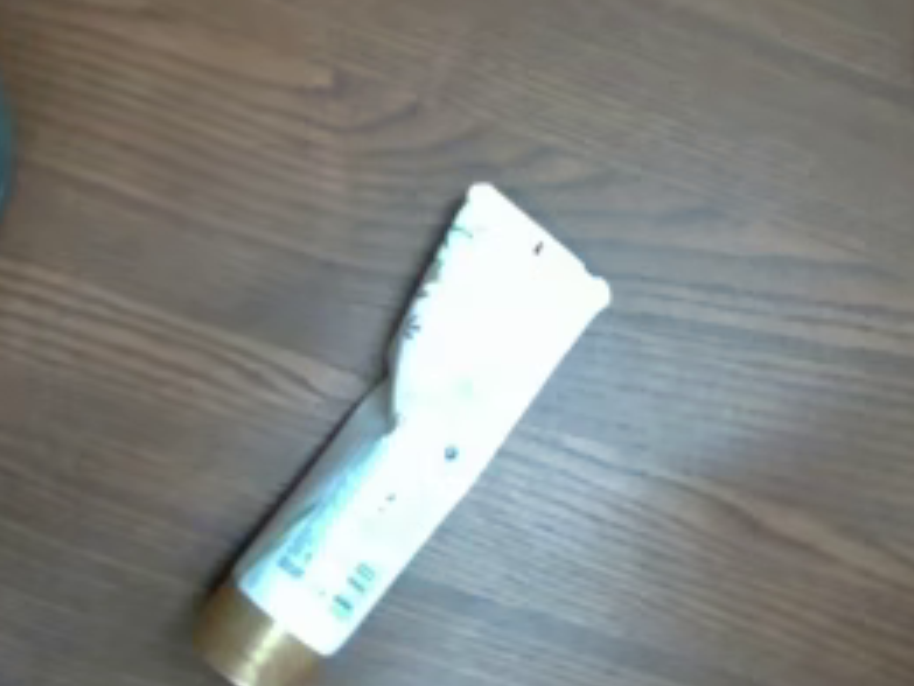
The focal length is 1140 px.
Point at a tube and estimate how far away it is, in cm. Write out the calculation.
Pixel: (509, 299)
Edges: (223, 672), (548, 233)
Apparent size = √((548 - 223)² + (672 - 233)²) = 546 px
Real size ≈ 20.8 cm
Depth = focal length · real size / apparent size = 1140 · 20.8 / 546 = 43.4 cm
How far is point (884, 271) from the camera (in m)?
0.53
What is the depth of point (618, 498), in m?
0.48
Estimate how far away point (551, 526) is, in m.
0.47
